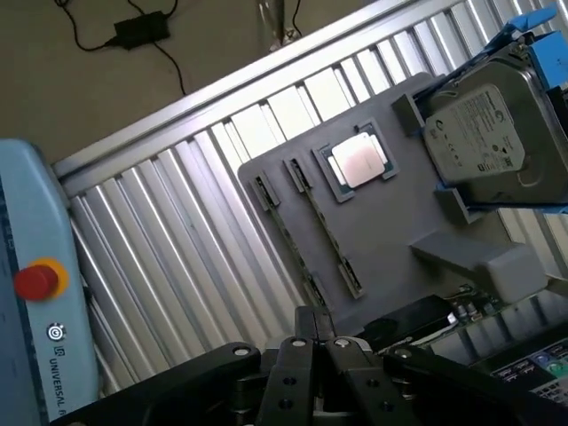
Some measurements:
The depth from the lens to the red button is 29 centimeters.
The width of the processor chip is 5 centimeters.
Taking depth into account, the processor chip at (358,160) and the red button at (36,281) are 29 centimeters apart.
